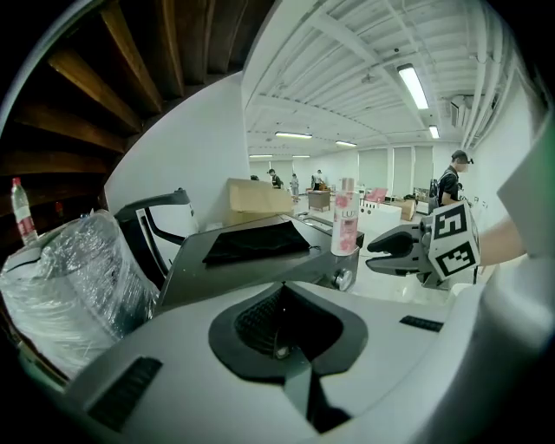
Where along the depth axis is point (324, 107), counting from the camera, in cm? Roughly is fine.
Approx. 225 cm.
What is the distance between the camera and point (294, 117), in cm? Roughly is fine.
Approx. 271 cm.
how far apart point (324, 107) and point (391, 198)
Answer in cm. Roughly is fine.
Approx. 391 cm.
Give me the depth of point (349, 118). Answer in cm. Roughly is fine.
Approx. 260 cm.
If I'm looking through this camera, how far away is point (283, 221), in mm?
Approx. 680 mm.
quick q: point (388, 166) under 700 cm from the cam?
Yes.
